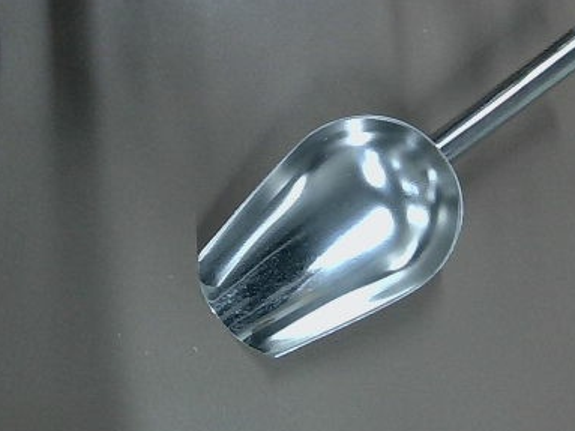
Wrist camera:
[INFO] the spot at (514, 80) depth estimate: 37 cm.
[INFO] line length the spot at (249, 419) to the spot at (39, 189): 18 cm.
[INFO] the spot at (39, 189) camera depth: 39 cm.
